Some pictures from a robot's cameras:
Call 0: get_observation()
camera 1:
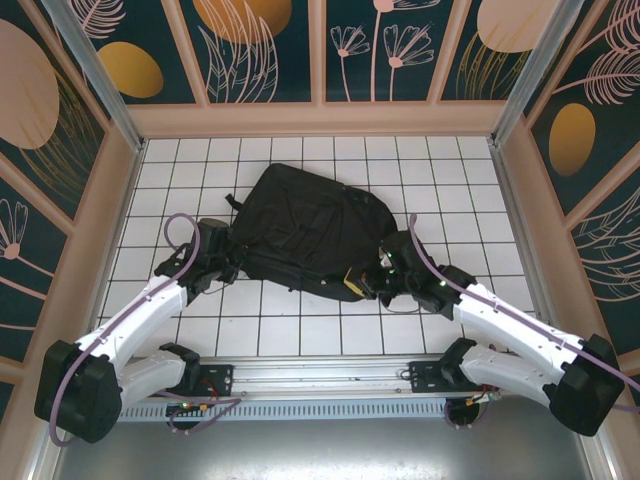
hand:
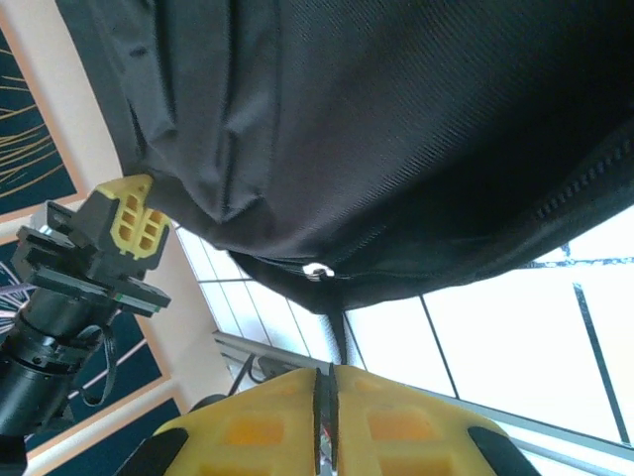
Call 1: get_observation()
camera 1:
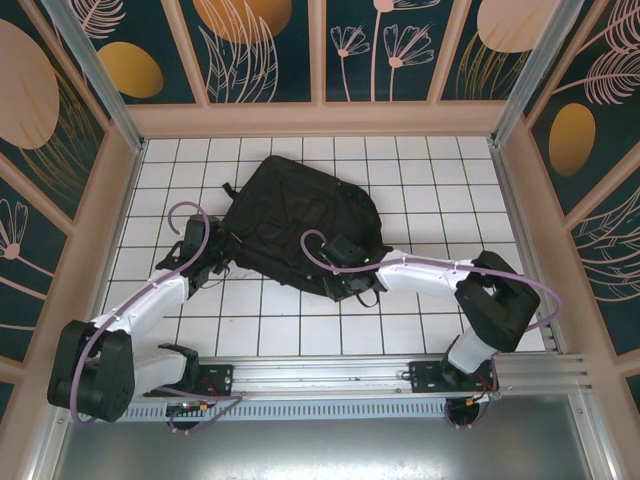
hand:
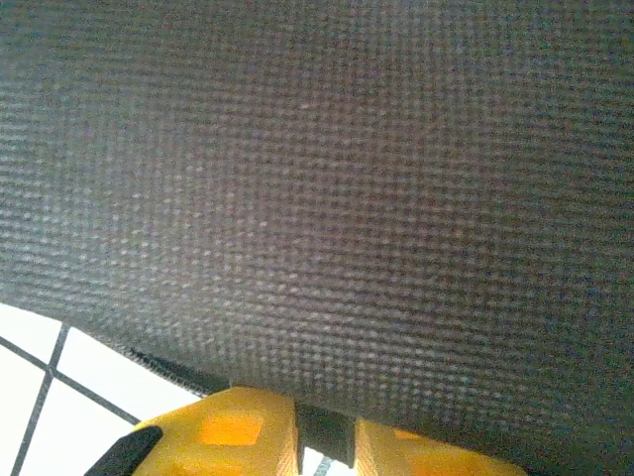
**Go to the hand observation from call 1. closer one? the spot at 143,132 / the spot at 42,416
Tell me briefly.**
The spot at 143,132, it seems.

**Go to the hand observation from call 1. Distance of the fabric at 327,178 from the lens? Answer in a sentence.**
The camera is 55 mm from the fabric at 327,178.

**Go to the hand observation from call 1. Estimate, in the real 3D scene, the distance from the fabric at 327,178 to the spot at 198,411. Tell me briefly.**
48 mm

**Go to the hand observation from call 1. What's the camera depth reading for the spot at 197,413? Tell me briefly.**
70 mm from the camera.

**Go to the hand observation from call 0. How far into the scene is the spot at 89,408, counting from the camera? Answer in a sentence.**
It's about 636 mm away.

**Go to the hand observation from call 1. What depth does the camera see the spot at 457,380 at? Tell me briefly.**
About 54 mm.

